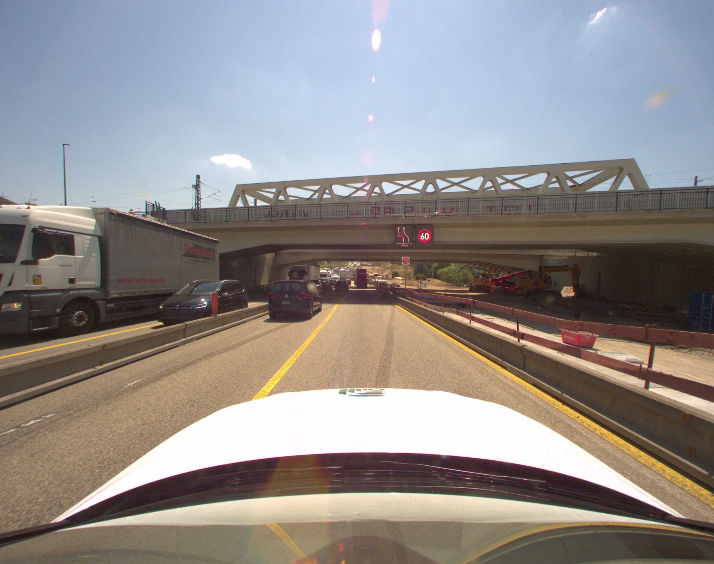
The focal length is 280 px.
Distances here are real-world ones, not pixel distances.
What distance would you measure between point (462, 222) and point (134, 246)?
19.3 meters

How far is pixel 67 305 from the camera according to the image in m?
7.80

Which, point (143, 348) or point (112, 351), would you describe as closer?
point (112, 351)

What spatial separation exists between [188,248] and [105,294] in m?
4.83

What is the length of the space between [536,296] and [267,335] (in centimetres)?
3153

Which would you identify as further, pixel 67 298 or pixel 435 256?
pixel 435 256

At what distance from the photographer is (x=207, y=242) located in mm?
15081

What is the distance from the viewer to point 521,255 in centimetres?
4799

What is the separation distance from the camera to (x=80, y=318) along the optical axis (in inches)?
325

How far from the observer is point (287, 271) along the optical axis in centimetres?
6797

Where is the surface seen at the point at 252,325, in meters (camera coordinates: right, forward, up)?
(-3.72, 10.07, -1.54)

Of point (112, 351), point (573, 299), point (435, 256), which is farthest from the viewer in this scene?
point (435, 256)

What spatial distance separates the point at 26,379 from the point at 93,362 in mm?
979

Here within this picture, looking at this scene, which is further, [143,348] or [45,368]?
[143,348]

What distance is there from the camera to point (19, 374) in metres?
3.67

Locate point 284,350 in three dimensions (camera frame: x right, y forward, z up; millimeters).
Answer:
(-1626, 6313, -1513)

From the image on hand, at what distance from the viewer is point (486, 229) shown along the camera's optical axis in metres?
21.7

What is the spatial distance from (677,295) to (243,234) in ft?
137

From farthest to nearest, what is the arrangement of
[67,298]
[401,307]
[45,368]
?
[401,307] > [67,298] > [45,368]

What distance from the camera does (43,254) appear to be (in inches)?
297

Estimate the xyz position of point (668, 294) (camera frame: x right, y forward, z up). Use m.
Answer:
(30.64, 27.52, -1.27)

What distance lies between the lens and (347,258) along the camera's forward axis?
55.2 m

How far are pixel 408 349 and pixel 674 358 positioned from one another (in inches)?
506
